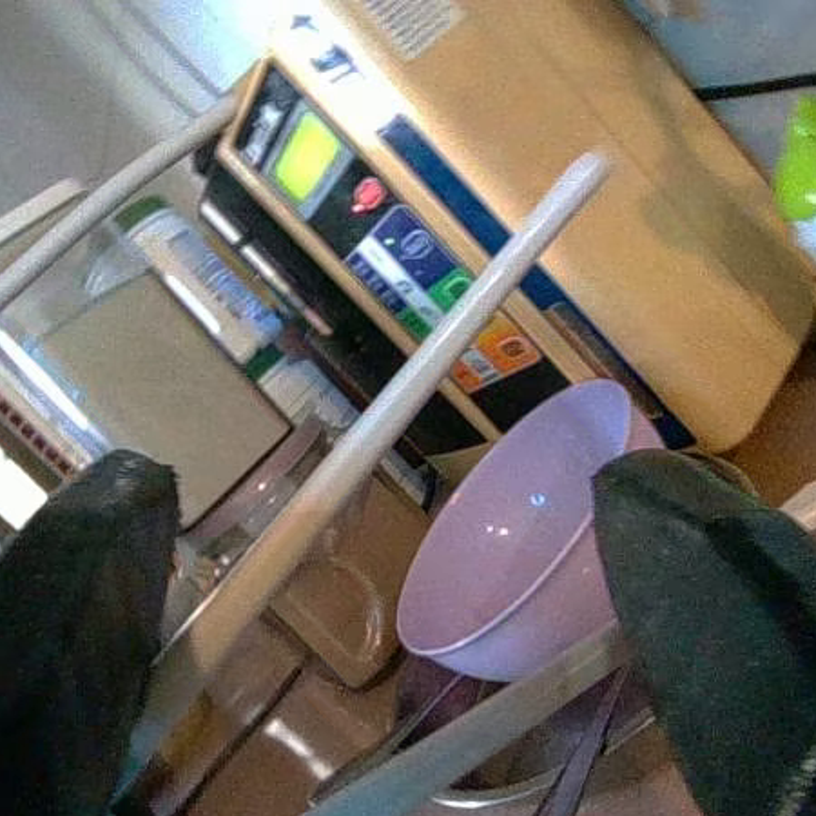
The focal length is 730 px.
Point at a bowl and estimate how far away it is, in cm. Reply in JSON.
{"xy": [544, 593], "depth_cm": 24.9}
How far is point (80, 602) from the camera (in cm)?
6.5
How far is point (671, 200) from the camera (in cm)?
32.0
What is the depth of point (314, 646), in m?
0.43
